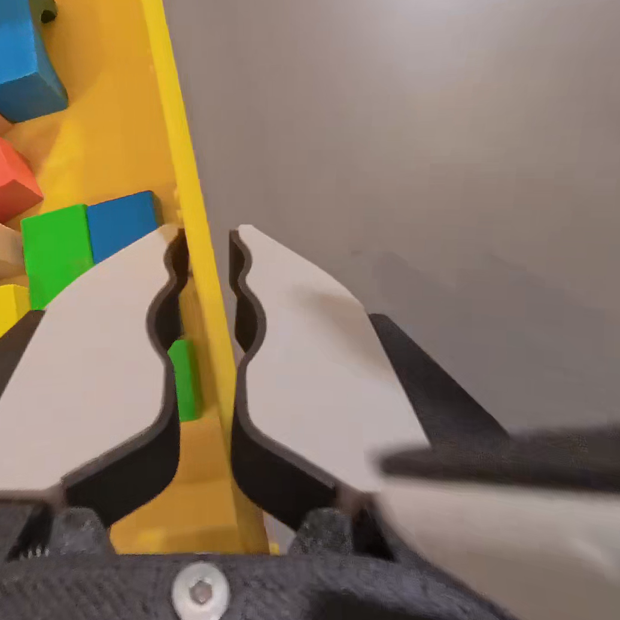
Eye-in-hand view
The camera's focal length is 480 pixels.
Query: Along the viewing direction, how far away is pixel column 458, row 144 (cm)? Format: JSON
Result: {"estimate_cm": 20.8}
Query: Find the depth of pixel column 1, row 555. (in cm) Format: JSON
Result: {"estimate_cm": 5.3}
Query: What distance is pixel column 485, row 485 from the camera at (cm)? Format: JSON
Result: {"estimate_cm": 5.3}
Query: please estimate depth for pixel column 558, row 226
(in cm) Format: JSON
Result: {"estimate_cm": 20.6}
